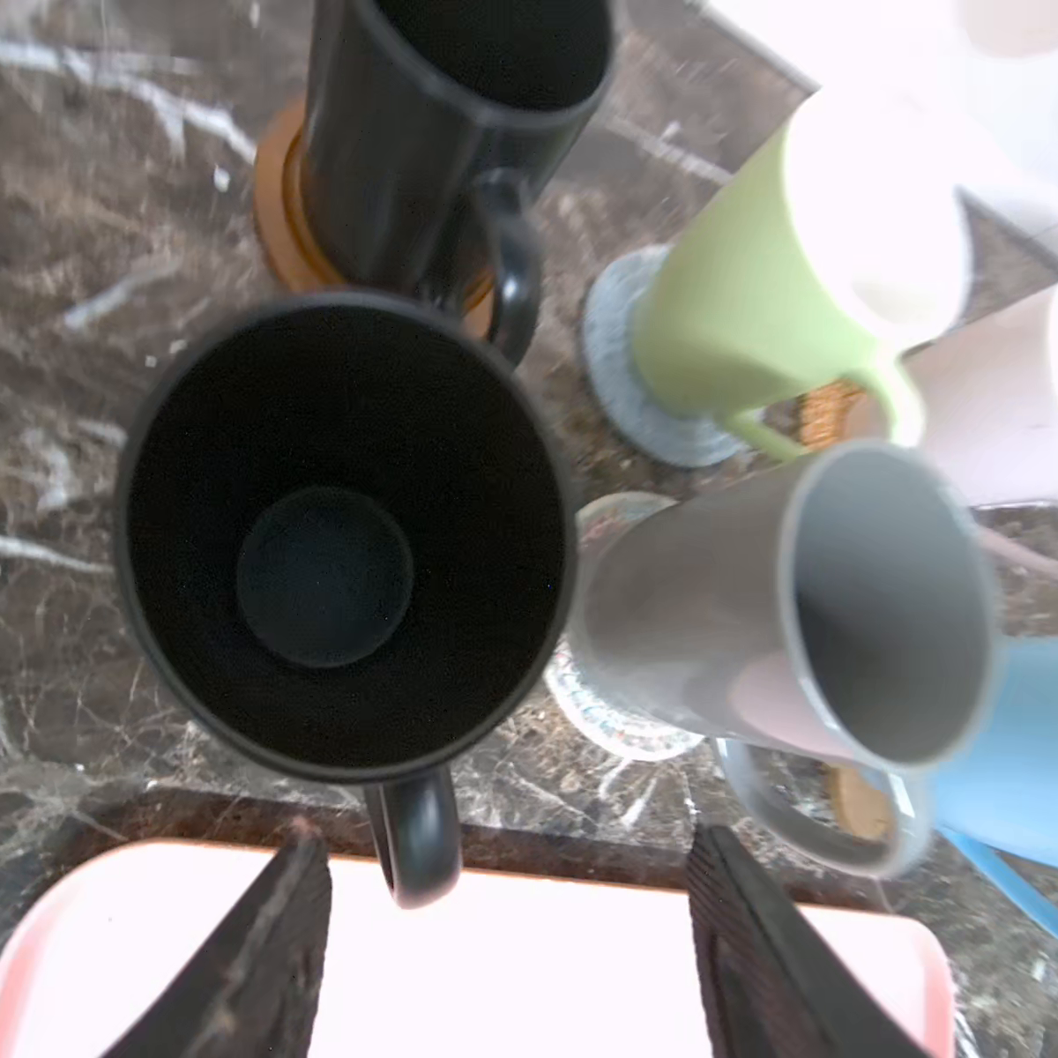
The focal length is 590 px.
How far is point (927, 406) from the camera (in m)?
0.267
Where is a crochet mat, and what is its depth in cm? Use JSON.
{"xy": [612, 367], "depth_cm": 27.0}
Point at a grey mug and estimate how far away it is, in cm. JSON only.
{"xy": [675, 605], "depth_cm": 17.5}
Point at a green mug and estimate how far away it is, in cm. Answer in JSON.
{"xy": [766, 302], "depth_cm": 19.7}
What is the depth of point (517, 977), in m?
0.216
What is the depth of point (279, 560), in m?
0.195
